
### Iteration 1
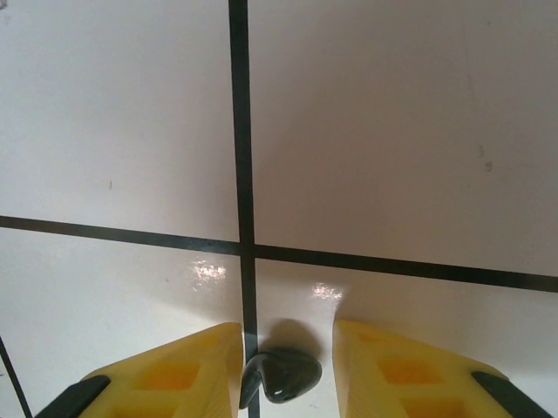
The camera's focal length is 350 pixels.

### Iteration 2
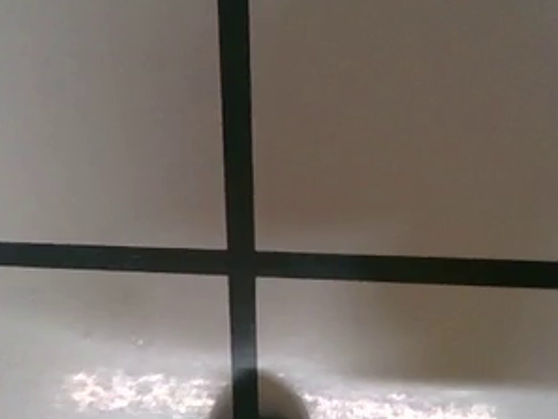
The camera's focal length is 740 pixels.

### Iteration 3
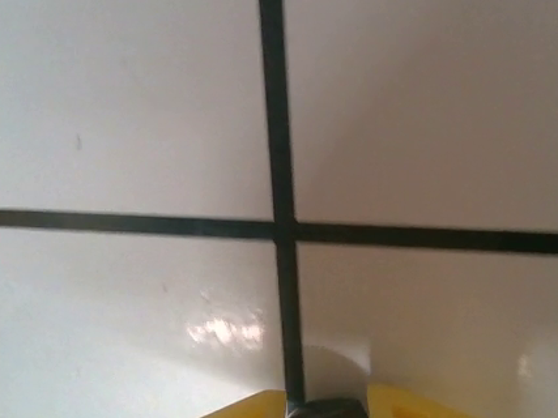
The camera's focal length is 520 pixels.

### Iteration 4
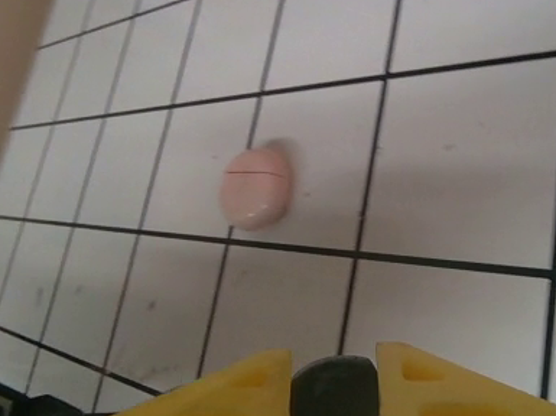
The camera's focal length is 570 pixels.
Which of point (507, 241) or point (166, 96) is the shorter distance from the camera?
point (507, 241)
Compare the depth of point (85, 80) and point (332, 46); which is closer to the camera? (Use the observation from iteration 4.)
point (332, 46)
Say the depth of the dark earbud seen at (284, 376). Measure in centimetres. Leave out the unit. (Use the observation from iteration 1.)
9.1
